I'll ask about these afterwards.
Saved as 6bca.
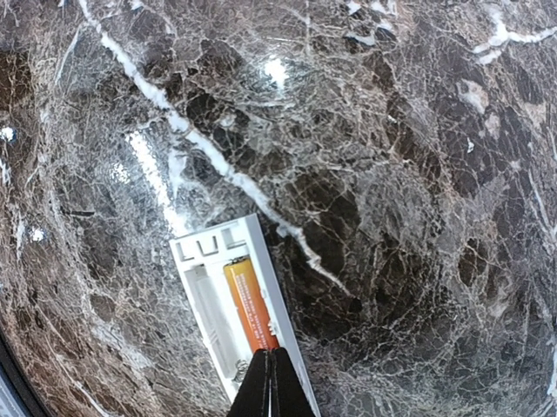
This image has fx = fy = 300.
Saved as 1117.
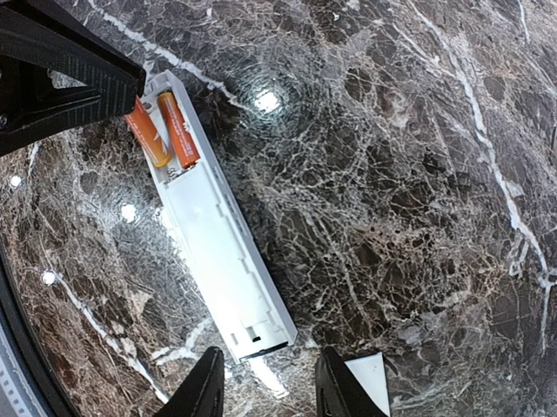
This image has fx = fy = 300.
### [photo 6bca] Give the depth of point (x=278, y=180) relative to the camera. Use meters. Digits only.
0.114

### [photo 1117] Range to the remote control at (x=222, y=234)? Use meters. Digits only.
0.128

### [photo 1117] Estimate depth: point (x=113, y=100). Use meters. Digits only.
0.103

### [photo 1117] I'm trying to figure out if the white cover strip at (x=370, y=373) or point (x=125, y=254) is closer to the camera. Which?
white cover strip at (x=370, y=373)

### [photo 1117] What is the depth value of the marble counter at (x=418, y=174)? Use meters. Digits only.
0.135

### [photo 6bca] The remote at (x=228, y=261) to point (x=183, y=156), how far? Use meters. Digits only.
0.050

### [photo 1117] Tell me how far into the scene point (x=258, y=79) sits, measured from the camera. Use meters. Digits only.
0.154

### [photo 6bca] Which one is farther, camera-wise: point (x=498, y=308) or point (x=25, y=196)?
point (x=25, y=196)

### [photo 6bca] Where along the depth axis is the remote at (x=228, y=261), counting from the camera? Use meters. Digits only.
0.098

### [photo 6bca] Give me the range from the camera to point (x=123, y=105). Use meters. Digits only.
0.123

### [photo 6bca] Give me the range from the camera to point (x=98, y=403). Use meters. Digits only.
0.140

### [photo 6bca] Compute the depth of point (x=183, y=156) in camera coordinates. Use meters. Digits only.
0.120

